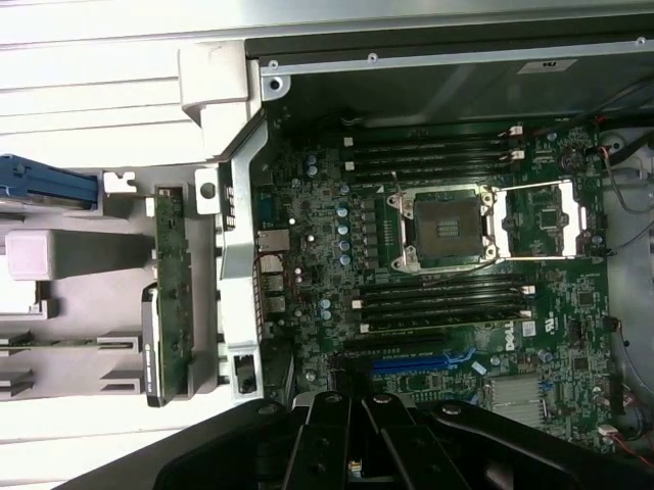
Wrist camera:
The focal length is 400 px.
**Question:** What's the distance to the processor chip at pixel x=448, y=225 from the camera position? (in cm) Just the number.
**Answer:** 35.0

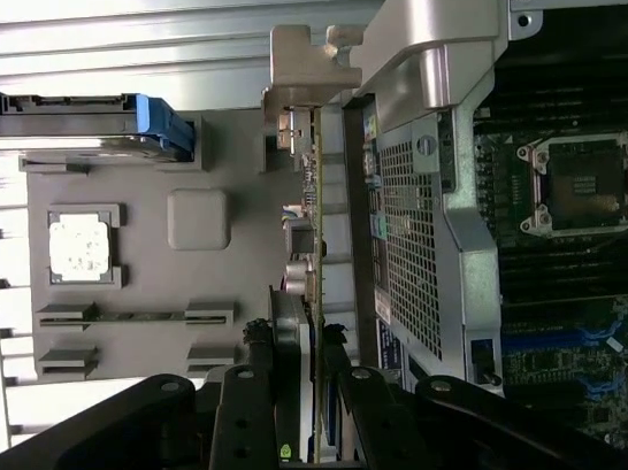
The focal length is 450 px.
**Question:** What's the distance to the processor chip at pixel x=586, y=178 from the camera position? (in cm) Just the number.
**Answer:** 34.0

